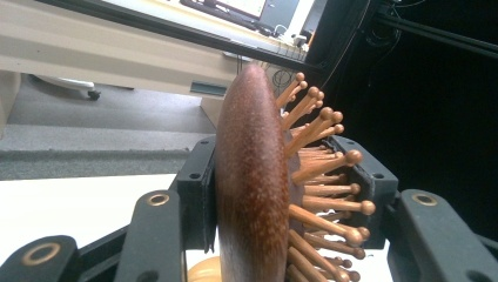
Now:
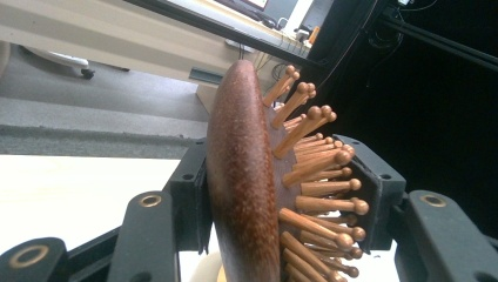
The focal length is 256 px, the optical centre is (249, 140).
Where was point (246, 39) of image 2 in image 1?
[243, 49]
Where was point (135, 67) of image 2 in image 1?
[137, 85]
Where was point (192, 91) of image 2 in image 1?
[196, 104]
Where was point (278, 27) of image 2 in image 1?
[275, 34]
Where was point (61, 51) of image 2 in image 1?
[66, 75]
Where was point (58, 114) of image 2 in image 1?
[66, 136]
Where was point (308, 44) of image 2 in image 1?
[306, 48]
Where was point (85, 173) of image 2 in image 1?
[74, 193]
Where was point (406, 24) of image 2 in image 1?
[403, 20]
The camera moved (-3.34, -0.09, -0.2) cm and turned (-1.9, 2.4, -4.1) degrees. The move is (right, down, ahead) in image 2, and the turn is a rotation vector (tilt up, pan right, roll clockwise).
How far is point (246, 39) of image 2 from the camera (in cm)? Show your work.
Match in image 1: (243, 49)
Lens distortion: small
With the camera's turn undone = (243, 49) rotated by (1.9, -2.4, 4.1) degrees = (239, 39)
Shift in x = 239 - 246 = -7 px, too small to triangulate
Depth ≈ 103.4 cm
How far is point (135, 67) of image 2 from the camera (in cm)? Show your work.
Match in image 1: (137, 85)
Lens distortion: small
With the camera's turn undone = (137, 85) rotated by (1.9, -2.4, 4.1) degrees = (128, 66)
Shift in x = 128 - 135 = -7 px, too small to triangulate
Depth ≈ 123.3 cm
